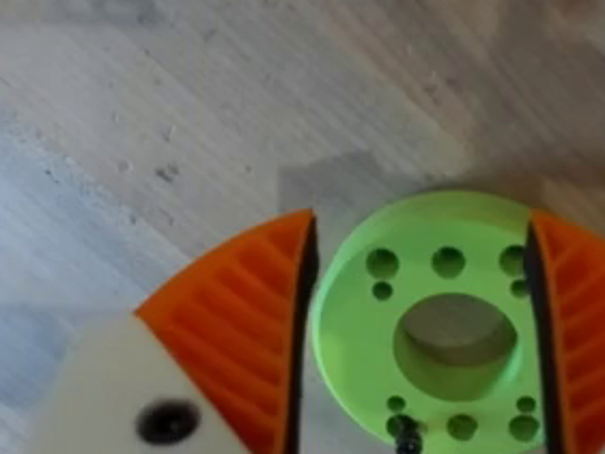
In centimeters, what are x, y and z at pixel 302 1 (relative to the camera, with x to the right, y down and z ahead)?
(0.0, -6.4, 22.6)

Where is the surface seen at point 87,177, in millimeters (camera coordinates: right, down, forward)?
(-69, -16, 266)

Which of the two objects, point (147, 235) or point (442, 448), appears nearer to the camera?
point (442, 448)

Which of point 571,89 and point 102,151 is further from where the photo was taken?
point 102,151

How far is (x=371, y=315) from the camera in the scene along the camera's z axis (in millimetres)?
236

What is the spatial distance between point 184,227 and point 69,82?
5.6cm

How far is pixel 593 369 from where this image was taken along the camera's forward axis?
6.01 inches

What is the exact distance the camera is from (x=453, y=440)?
0.805 feet

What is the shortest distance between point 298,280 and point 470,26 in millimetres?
92

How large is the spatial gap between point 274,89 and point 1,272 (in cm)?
12.3

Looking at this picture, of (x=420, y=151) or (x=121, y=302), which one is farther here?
(x=121, y=302)

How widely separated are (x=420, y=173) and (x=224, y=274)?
0.084 metres

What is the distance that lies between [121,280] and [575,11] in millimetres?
171

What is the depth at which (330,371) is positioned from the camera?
0.248 metres

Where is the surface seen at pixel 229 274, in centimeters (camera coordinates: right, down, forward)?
(-1.6, 1.0, 17.7)

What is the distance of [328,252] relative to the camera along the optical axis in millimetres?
253

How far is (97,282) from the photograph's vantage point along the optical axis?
0.923 ft

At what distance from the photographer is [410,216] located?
226 millimetres

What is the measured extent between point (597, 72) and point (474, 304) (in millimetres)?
81

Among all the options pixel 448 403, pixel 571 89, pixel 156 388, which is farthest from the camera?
pixel 448 403

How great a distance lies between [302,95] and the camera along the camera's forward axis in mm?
236

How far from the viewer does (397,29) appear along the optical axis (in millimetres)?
222

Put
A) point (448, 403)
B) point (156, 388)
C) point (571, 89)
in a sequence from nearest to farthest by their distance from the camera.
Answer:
point (156, 388), point (571, 89), point (448, 403)
